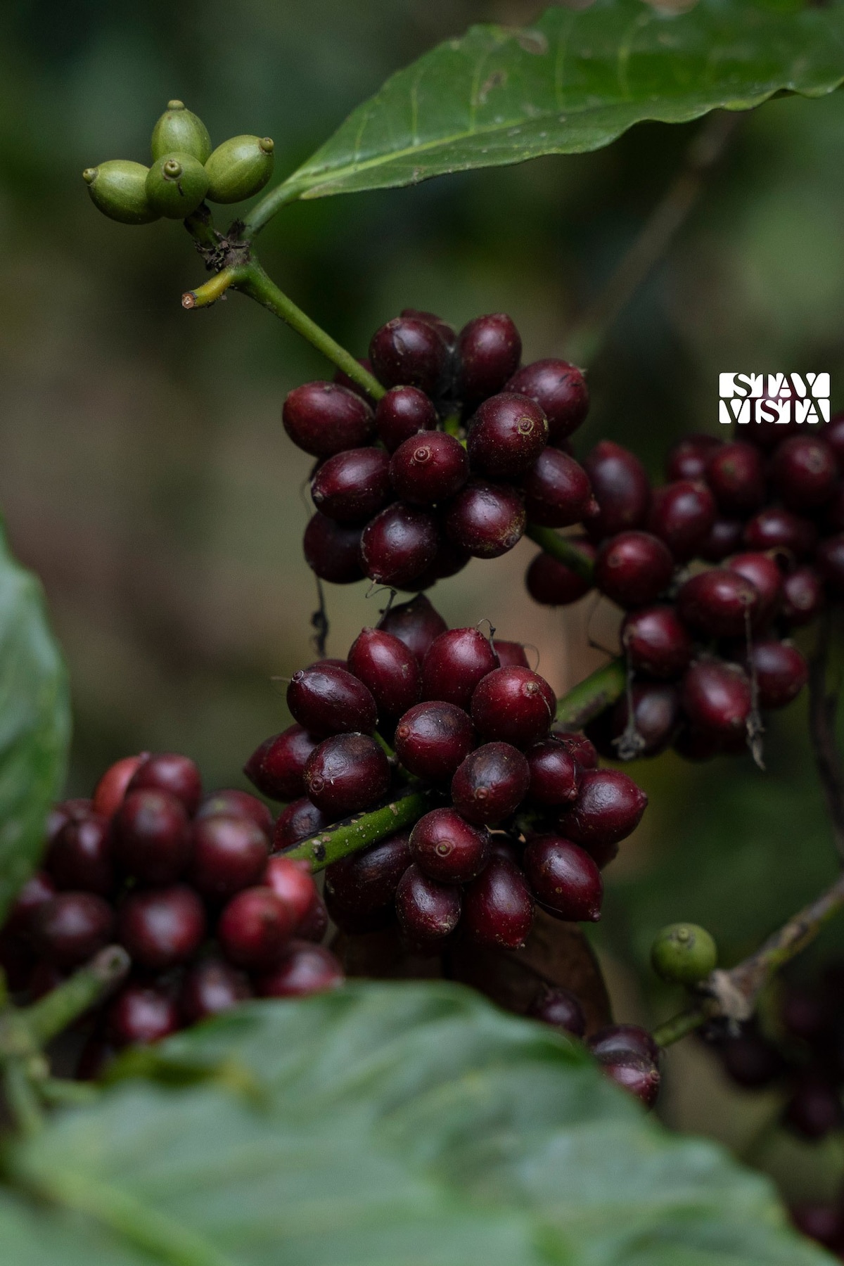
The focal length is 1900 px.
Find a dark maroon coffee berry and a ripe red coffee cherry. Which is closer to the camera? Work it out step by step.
Dark maroon coffee berry: pixel (327, 419), depth ≈ 32.2 cm
Ripe red coffee cherry: pixel (499, 905), depth ≈ 29.1 cm
Depths: 29.1 < 32.2
Closer: ripe red coffee cherry
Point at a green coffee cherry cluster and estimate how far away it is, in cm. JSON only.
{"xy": [178, 172], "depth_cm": 30.0}
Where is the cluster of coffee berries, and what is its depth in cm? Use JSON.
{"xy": [438, 452], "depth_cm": 30.5}
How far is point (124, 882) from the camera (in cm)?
26.3
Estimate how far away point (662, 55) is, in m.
0.373
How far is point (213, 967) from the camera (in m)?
0.258
